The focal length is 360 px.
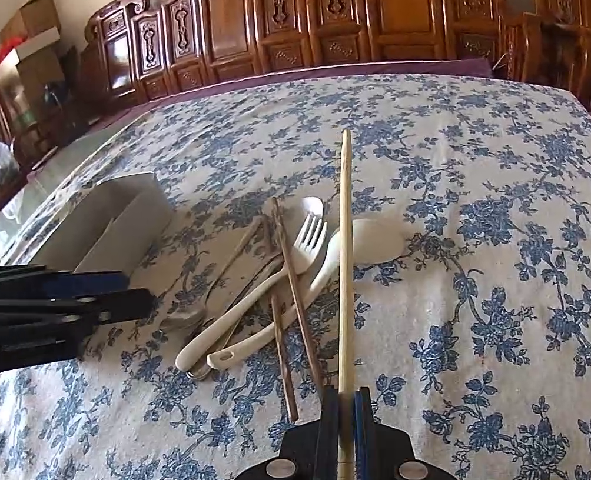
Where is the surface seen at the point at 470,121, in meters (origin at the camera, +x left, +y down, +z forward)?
(-0.224, -0.168, 0.427)

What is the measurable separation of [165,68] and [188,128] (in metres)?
1.188

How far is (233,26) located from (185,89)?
0.385 m

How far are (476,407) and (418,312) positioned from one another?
7.6 centimetres

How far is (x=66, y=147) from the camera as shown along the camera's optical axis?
100.6cm

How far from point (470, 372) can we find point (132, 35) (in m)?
2.023

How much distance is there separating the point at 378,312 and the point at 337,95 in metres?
0.465

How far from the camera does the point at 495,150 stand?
35.8 centimetres

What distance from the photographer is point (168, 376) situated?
23.4cm

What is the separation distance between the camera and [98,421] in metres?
0.217

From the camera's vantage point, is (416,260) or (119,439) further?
(416,260)

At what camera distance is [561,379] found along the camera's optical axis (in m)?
0.158

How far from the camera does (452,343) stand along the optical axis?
19.9 centimetres

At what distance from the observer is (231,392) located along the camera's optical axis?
0.212m

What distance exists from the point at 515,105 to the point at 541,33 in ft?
0.886

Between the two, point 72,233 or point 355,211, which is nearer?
point 355,211

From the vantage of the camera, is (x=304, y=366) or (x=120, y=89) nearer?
(x=304, y=366)

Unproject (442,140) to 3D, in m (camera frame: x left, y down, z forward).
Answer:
(-0.167, -0.123, 0.394)

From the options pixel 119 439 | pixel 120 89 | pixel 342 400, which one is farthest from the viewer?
pixel 120 89

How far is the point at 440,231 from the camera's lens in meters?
0.275

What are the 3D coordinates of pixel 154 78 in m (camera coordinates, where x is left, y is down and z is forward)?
(0.715, -0.829, 1.598)

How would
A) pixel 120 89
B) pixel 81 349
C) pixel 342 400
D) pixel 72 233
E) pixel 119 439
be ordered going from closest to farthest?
pixel 342 400 < pixel 119 439 < pixel 81 349 < pixel 72 233 < pixel 120 89

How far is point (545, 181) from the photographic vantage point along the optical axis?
0.302m
